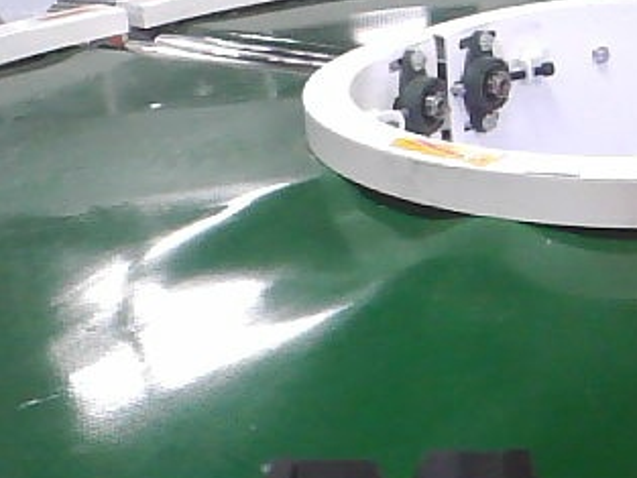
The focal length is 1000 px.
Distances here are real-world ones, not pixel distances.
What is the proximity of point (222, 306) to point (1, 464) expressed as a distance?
0.510ft

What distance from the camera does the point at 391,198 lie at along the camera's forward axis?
684mm

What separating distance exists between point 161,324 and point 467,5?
2.986 ft

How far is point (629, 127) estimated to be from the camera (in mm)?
1101

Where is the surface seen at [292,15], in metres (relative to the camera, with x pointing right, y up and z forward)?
(-0.035, 0.304, 1.378)

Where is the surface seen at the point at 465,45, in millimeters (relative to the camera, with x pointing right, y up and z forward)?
(149, 197, 1016)

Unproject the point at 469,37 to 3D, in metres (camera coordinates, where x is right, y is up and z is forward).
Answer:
(0.154, 0.206, 1.019)

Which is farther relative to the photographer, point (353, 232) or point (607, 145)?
point (607, 145)

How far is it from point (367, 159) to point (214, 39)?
2.092 ft

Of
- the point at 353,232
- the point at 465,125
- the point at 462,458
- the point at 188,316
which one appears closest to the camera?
the point at 462,458

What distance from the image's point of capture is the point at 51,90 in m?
1.095

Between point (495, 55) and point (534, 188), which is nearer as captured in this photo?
point (534, 188)

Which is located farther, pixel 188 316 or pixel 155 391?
pixel 188 316

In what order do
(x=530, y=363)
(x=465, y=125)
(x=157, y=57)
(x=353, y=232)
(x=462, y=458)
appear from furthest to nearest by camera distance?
1. (x=157, y=57)
2. (x=465, y=125)
3. (x=353, y=232)
4. (x=530, y=363)
5. (x=462, y=458)

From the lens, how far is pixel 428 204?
2.101ft

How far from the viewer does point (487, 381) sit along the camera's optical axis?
0.452m

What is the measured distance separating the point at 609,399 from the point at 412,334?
0.112 meters

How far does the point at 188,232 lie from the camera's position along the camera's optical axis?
0.665 meters

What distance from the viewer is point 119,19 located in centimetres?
132.8

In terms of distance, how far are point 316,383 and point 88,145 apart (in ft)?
1.597

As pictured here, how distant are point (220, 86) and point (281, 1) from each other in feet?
1.542

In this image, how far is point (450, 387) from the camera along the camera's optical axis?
0.451 m

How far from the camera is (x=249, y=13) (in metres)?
1.407
